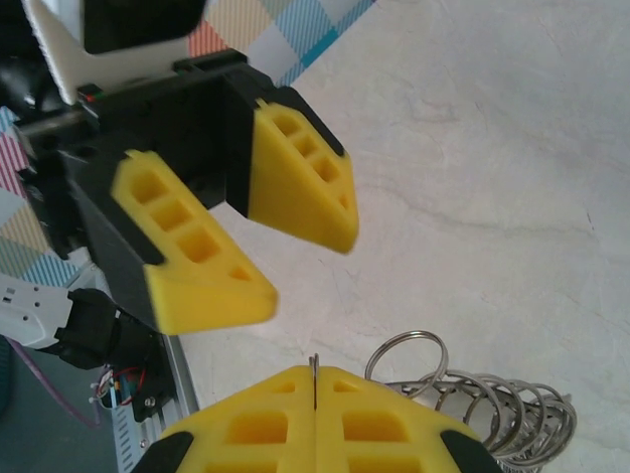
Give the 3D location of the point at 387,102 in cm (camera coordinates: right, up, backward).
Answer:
(10.2, 18.7, -55.4)

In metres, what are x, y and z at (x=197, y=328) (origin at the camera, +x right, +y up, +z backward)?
(-0.036, -0.028, -0.120)

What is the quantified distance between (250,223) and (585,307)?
1.375 feet

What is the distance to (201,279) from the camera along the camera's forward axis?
0.109 metres

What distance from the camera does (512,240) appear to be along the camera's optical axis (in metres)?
0.378

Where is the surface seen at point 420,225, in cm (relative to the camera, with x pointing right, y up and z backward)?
(11.5, 1.2, -43.6)

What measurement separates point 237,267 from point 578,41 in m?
0.505

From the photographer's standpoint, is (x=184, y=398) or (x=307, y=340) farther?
(x=184, y=398)

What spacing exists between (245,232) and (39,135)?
461 millimetres

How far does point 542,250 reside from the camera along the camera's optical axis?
14.19 inches

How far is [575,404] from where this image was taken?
298mm

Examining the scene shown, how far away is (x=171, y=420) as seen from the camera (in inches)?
19.23

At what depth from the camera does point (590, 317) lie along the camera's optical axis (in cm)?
31.8

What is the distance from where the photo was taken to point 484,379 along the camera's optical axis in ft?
1.065

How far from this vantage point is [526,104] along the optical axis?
43.8 cm

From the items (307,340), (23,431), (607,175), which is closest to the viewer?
(607,175)

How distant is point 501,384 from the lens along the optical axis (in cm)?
30.8

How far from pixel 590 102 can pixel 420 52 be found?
0.796ft

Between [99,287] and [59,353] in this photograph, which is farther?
[99,287]

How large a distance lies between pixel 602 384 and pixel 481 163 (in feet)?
0.781

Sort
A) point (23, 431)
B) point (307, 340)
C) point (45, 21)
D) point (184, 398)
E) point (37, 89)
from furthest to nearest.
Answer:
point (23, 431) > point (184, 398) > point (307, 340) > point (37, 89) > point (45, 21)

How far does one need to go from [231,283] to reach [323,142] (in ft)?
0.246
